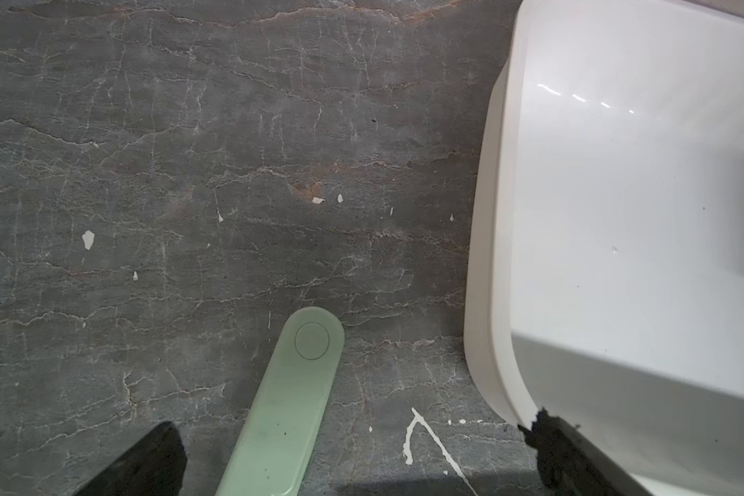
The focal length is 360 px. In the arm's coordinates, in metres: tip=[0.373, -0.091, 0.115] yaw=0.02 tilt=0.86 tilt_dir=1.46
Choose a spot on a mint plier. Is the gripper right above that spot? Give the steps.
Mint plier: pixel (287, 440)
Spot straight below the gripper: (335, 424)
Offset right in the image ≈ -0.023 m
Offset up in the image ≈ -0.004 m
Image right, in the arm's axes = (cos(yaw), sin(yaw)) = (cos(0.02), sin(0.02)) = (1.000, 0.020)
Image up, in the arm's axes = (-sin(yaw), cos(yaw)) = (-0.020, 1.000)
Move = offset right * image right + offset up * image up = -0.023 * (1.000, 0.020) + (-0.004) * (-0.020, 1.000) = (-0.023, -0.004) m
Goal = tip + move = (0.373, -0.091) + (-0.023, -0.004) = (0.350, -0.095) m
Distance to move = sqrt((-0.023)^2 + (-0.004)^2) = 0.023 m
Lined up (within 0.02 m)? 0.023 >= 0.02, so no
